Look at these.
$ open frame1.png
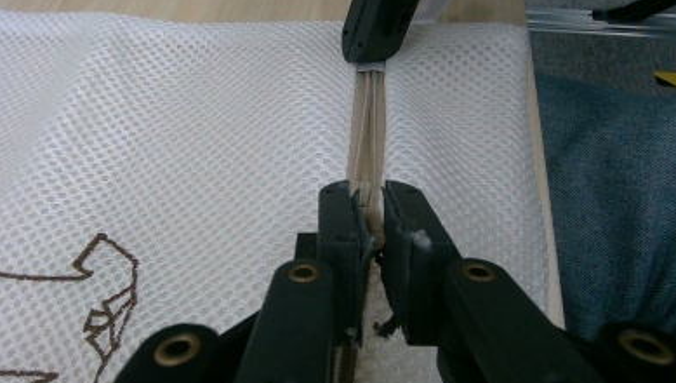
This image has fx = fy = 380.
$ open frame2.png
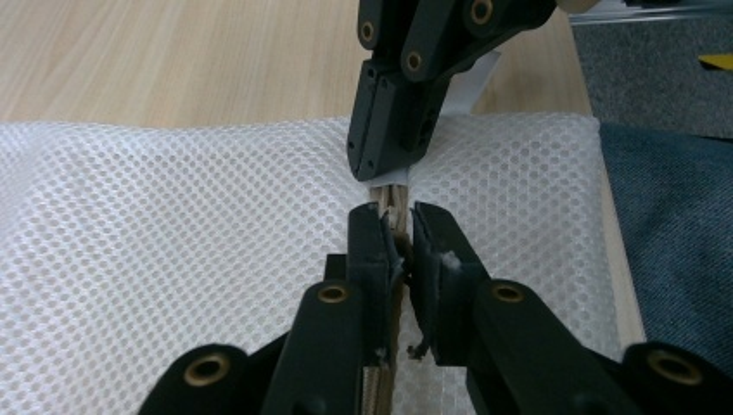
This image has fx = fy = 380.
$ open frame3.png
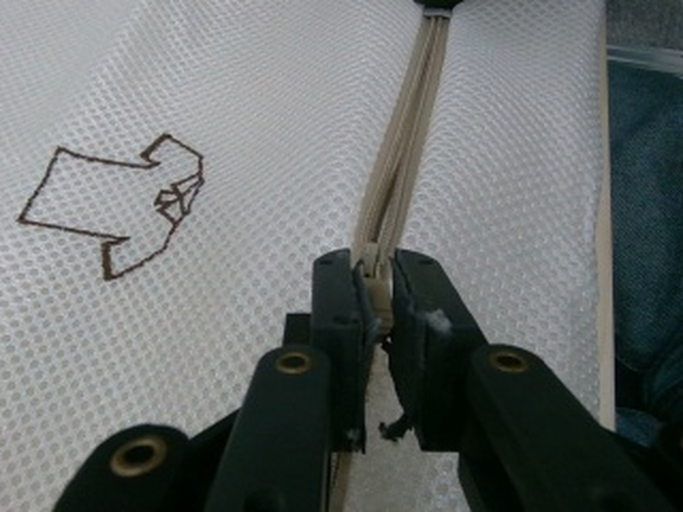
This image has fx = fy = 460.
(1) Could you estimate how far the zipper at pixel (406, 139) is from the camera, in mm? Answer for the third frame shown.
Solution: approx. 177 mm
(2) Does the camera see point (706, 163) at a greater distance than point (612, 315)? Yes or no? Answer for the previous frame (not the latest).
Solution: yes
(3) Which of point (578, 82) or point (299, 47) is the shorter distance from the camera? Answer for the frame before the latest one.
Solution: point (578, 82)
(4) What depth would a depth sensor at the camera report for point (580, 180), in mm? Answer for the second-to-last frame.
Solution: approx. 119 mm
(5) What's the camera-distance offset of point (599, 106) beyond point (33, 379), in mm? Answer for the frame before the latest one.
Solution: approx. 732 mm
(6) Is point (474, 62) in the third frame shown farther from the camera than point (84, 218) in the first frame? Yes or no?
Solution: yes
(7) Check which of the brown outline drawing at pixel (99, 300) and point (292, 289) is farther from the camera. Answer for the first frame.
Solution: the brown outline drawing at pixel (99, 300)
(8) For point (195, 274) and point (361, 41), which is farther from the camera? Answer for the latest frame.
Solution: point (361, 41)
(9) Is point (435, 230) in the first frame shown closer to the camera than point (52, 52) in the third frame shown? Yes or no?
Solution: yes
